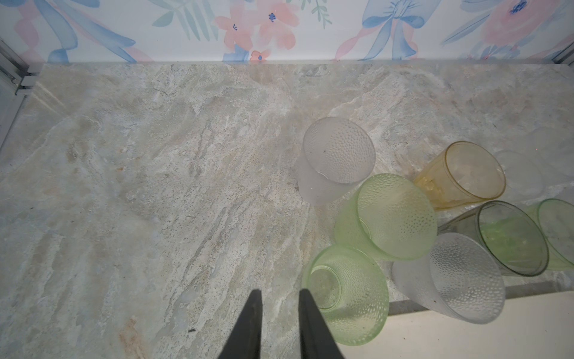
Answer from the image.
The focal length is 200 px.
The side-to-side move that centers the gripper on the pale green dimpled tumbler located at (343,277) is 7.5 cm right.
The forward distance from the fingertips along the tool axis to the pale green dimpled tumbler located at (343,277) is 10.6 cm.
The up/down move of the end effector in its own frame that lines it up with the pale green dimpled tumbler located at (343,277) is 11.4 cm down.
